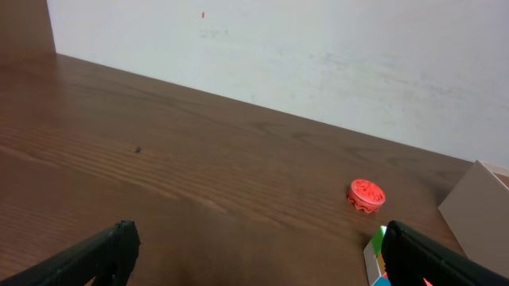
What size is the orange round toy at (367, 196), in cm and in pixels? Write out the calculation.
Physical span: about 5.0 cm
Opposite edges: (349, 190), (383, 202)
Span in pixels = sqrt((383 - 349)^2 + (202 - 190)^2) = 36 px
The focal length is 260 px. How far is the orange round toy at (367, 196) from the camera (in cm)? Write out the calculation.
Depth = focal length * physical span / span in pixels = 260 * 5.0 / 36 = 36.1 cm
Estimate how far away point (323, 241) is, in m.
0.32
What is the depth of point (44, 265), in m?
0.06
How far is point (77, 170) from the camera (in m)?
0.33
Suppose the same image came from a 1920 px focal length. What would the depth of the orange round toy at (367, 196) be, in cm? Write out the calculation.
Depth = focal length * physical span / span in pixels = 1920 * 5.0 / 36 = 266.7 cm
